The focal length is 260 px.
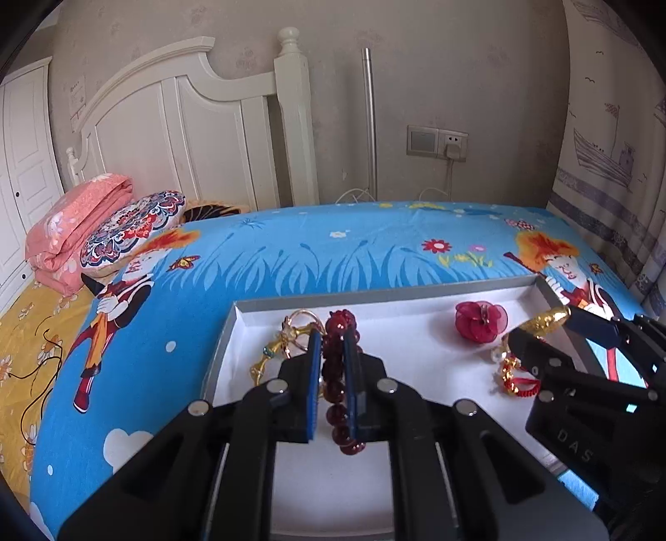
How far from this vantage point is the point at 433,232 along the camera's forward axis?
323 mm

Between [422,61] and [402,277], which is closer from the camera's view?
[402,277]

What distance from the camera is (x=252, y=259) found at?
0.979 ft

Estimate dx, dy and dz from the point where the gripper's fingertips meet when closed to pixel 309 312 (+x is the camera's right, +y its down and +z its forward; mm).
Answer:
(-17, -6, 61)

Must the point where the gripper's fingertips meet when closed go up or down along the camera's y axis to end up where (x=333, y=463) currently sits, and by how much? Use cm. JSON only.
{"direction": "down", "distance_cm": 7.8}

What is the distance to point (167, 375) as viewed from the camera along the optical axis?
0.174 meters

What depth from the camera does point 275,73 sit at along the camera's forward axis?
49.6 centimetres

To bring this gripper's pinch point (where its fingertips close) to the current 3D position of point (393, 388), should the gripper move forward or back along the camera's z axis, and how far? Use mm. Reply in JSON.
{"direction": "back", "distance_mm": 60}

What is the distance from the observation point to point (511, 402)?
0.438ft

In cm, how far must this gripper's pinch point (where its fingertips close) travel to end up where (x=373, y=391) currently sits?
6.0

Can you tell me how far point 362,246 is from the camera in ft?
1.002

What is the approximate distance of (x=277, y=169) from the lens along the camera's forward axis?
70.3 centimetres

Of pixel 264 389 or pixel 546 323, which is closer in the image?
pixel 264 389

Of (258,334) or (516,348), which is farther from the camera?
(258,334)

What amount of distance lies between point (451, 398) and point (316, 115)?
712 mm

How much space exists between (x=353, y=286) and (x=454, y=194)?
58.9cm

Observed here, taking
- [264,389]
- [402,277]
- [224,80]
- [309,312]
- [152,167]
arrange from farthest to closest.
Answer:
1. [152,167]
2. [224,80]
3. [402,277]
4. [309,312]
5. [264,389]

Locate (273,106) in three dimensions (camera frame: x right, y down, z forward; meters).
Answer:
(-0.162, -0.462, 0.584)

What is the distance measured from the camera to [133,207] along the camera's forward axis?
0.584m

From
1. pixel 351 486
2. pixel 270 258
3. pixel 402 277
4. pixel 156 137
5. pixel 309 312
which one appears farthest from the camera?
pixel 156 137

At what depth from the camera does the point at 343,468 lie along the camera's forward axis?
0.392ft

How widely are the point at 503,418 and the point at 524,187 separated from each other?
0.749 m

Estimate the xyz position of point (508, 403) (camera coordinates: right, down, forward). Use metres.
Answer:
(0.126, 0.092, 0.134)

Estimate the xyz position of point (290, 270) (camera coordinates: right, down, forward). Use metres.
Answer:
(-0.046, -0.004, 0.278)

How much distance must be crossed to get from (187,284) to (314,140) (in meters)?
0.570

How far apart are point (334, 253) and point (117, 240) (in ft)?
1.749

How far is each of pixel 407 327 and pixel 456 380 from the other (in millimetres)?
59
